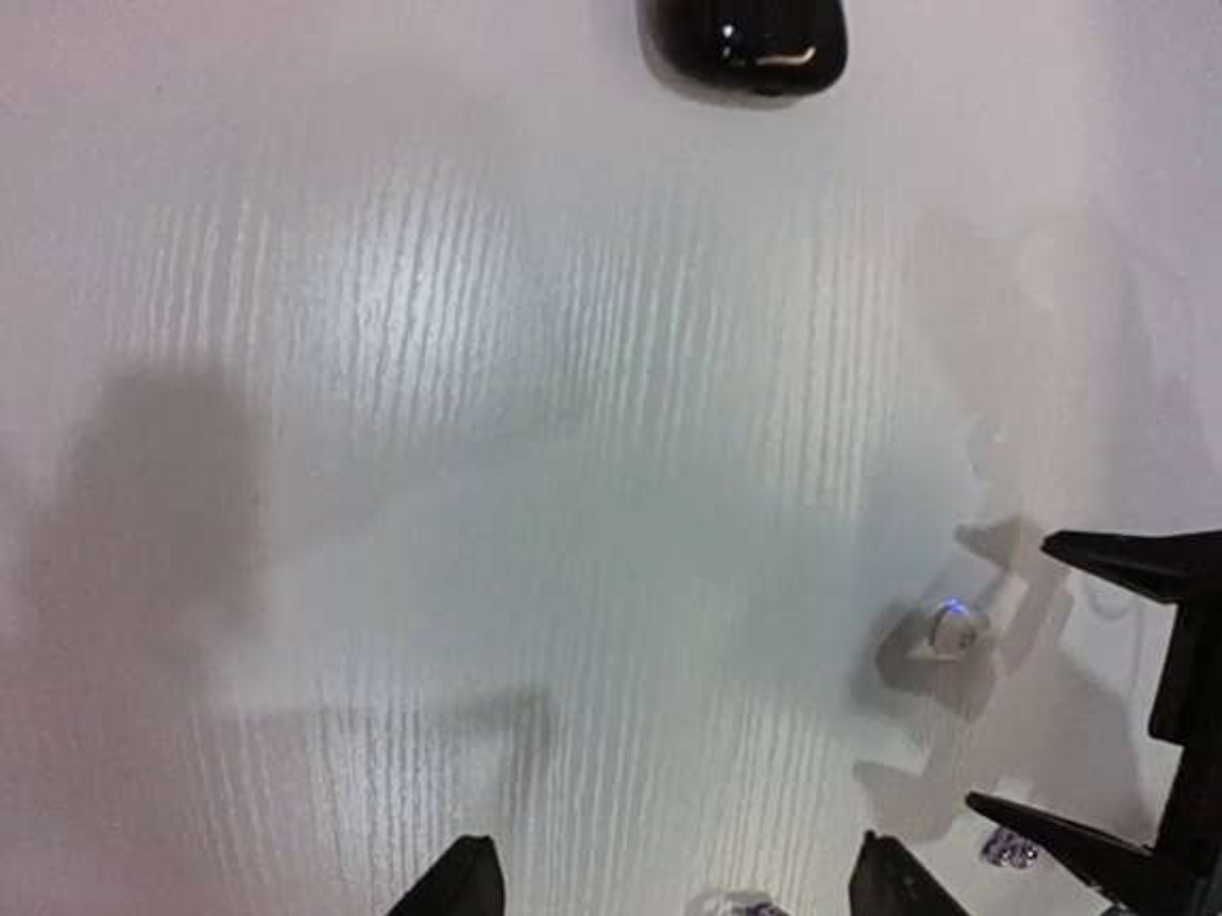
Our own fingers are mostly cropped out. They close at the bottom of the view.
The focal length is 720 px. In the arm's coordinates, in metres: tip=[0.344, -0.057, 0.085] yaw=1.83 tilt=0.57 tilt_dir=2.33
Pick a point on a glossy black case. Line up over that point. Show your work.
Glossy black case: at (768, 47)
Where the gripper would land: (501, 665)
Gap right in the picture ≈ 0.063 m
Gap up in the picture ≈ 0.151 m
Picture right, in the arm's axes = (cos(yaw), sin(yaw)) = (cos(1.83), sin(1.83)) = (-0.256, 0.967)
Picture up, in the arm's axes = (-sin(yaw), cos(yaw)) = (-0.967, -0.256)
Move = gap right * picture right + gap up * picture up = 0.063 * (-0.256, 0.967) + 0.151 * (-0.967, -0.256) = (-0.162, 0.022) m
Goal = tip + move = (0.344, -0.057) + (-0.162, 0.022) = (0.182, -0.035) m
Length of the move = sqrt((-0.162)^2 + 0.022^2) = 0.163 m
Lined up already (within 0.02 m)? 0.163 >= 0.02, so no
